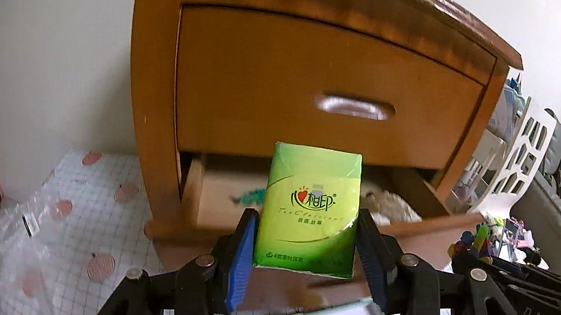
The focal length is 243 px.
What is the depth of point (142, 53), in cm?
16.8
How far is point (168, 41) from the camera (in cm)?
17.0
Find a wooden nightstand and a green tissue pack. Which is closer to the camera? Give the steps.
Wooden nightstand: pixel (290, 71), depth: about 21.8 cm
Green tissue pack: pixel (311, 205), depth: about 11.0 cm
Compare the depths: 11.0 < 21.8
Closer: green tissue pack
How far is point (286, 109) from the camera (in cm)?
24.0
